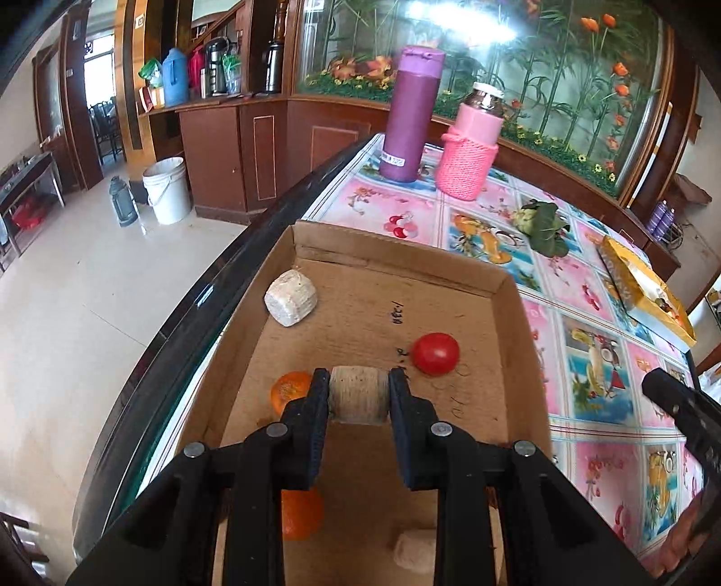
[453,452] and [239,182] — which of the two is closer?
[453,452]

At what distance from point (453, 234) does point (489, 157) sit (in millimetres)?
149

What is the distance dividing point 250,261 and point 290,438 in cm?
21.1

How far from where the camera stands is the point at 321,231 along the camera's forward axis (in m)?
0.23

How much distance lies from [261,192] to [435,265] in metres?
1.42

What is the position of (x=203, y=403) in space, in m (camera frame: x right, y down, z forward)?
(-0.087, 0.056, 0.131)

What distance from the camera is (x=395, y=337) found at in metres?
0.21

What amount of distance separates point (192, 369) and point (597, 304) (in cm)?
47.5

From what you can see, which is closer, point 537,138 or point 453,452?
point 453,452

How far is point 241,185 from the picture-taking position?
1284 millimetres

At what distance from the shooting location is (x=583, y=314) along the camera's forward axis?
26.6 centimetres

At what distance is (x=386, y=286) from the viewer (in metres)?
0.24

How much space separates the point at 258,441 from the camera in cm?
6.8

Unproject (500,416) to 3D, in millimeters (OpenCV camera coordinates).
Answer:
(106, 84, 176)

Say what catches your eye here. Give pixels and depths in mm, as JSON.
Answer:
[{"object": "open cardboard box", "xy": [509, 316], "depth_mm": 217}, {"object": "pale cube-like fruit", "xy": [291, 298], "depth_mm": 185}, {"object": "purple flask", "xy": [412, 113], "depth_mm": 319}, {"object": "red tomato", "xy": [436, 354], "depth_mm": 177}, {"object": "white bucket", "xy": [168, 189], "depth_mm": 1280}, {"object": "pink knit-covered jar", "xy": [473, 144], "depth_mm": 318}]

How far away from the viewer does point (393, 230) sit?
1.015ft

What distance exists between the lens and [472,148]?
323mm

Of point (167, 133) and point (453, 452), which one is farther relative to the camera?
point (167, 133)
